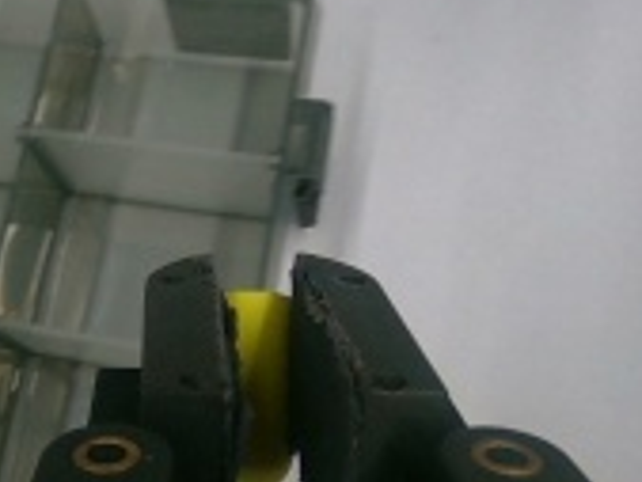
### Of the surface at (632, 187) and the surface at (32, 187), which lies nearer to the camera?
the surface at (32, 187)

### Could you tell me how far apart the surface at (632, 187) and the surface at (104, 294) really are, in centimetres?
approximately 14.8cm

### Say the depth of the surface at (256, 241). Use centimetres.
approximately 23.2cm

